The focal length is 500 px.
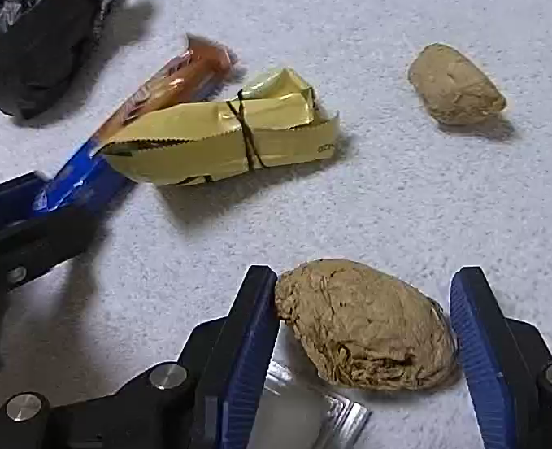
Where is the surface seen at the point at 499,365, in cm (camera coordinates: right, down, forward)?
(3.8, 2.6, 8.0)

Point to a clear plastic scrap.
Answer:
(304,423)

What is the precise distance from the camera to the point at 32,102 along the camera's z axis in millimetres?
218

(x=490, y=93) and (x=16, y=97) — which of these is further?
(x=16, y=97)

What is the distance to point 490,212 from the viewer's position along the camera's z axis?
125 mm

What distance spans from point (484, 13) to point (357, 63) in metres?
0.05

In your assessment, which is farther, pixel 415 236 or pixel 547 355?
pixel 415 236

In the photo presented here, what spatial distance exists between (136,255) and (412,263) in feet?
0.29

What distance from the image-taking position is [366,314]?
10.6 cm

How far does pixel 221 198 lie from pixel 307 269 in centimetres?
5.5

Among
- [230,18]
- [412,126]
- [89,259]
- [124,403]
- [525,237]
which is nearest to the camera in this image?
[124,403]

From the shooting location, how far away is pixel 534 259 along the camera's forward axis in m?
0.11

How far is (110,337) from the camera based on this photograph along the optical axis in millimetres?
151

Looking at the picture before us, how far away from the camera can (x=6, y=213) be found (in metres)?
0.17

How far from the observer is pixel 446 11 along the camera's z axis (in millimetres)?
167

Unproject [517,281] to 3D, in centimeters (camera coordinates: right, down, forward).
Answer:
(5.9, 1.6, 11.4)

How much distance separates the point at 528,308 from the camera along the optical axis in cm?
11.0

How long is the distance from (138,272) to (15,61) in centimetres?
12.3

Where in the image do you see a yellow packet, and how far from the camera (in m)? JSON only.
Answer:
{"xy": [227, 138], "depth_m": 0.142}
